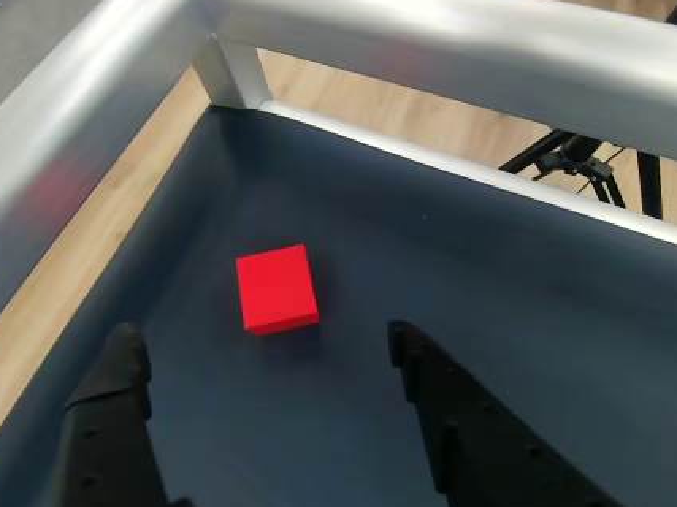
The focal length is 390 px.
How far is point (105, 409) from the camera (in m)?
0.087
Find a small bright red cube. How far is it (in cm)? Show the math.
Pixel: (275, 290)
Edge pixels: (239, 298), (312, 283)
Size in the image = √((312 − 239)² + (298 − 283)²) = 75 px
Real size ≈ 3.0 cm
Distance = focal length × real size / size in the image = 390 × 3.0 / 75 = 15.6 cm
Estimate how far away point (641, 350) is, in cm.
16.4
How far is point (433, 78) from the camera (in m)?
0.144
